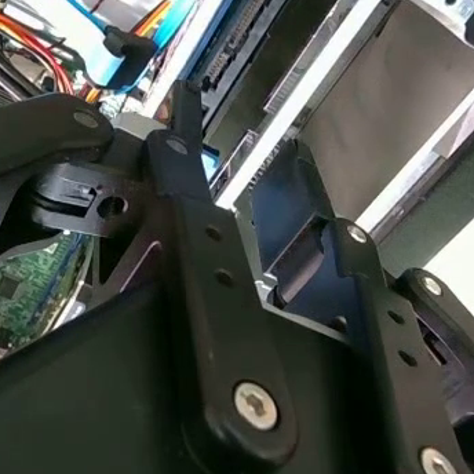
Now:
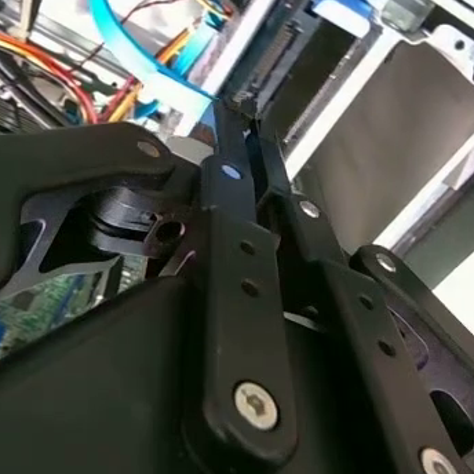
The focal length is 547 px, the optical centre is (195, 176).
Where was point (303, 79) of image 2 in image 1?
[283, 39]
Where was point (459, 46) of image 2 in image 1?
[450, 1]
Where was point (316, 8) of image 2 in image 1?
out of view
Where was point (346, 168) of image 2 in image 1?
[336, 147]
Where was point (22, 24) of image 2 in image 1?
out of view
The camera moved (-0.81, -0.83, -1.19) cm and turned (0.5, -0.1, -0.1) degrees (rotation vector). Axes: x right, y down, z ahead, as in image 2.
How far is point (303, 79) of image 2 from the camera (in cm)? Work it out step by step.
Same point in image 1: (283, 39)
Lens distortion: small
Without the rotation = (283, 39) rotated by (-0.5, 0.1, 0.1) degrees = (284, 44)
Disparity in y = 44 − 79 = -35 px
Pixels from centre = 44 − 176 = -132 px
Depth = (focal length × move down − pixels from centre × move ahead) / disparity = (547 × (-0.83) − (-132) × (-1.19)) / (-35) = (-454.01 − 157.08) / (-35) = -611.09 / (-35) = 17.5 cm
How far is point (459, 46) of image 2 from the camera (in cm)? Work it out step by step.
Same point in image 1: (450, 1)
Lens distortion: small
Without the rotation = (450, 1) rotated by (-0.5, 0.1, 0.1) degrees = (451, 7)
Disparity in y = 7 − 46 = -39 px
Pixels from centre = 7 − 176 = -169 px
Depth = (focal length × move down − pixels from centre × move ahead) / disparity = (547 × (-0.83) − (-169) × (-1.19)) / (-39) = (-454.01 − 201.11) / (-39) = -655.12 / (-39) = 16.8 cm
